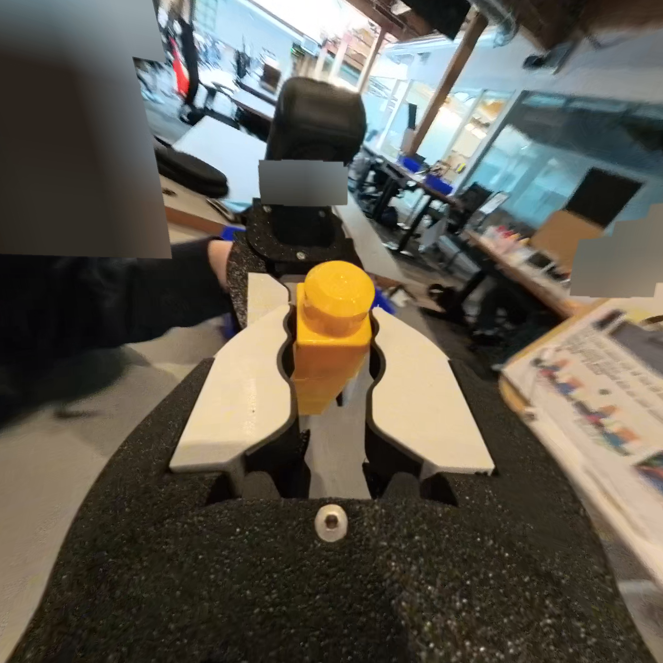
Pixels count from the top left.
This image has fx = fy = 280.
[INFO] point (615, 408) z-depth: 29.8 cm
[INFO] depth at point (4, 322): 24.1 cm
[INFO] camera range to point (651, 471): 26.9 cm
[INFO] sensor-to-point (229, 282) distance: 17.7 cm
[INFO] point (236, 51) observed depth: 409.5 cm
